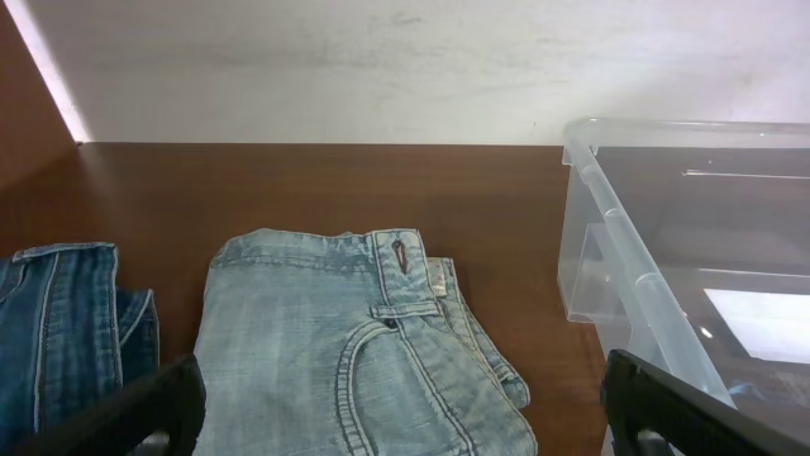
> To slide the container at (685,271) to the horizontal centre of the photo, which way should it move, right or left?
left
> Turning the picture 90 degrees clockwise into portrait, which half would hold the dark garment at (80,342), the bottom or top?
top
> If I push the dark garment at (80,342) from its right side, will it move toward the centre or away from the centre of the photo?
away from the centre
